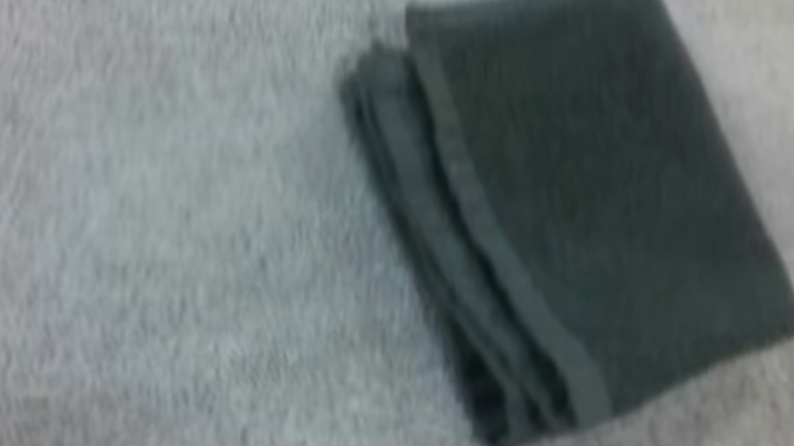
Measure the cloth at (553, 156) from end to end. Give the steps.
Actual size ~ 14.2 cm
Edges: (490, 0), (650, 396)
Apparent size = sqrt((650 - 490)**2 + (396 - 0)**2) = 427 px
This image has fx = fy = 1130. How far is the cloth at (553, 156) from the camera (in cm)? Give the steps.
Distance = focal length * actual size / apparent size = 1130 * 14.2 / 427 = 37.6 cm
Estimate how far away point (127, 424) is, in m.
0.280
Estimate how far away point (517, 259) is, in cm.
35.4
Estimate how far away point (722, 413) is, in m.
0.381
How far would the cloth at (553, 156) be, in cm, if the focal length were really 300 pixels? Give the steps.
Distance = focal length * actual size / apparent size = 300 * 14.2 / 427 = 10.0 cm
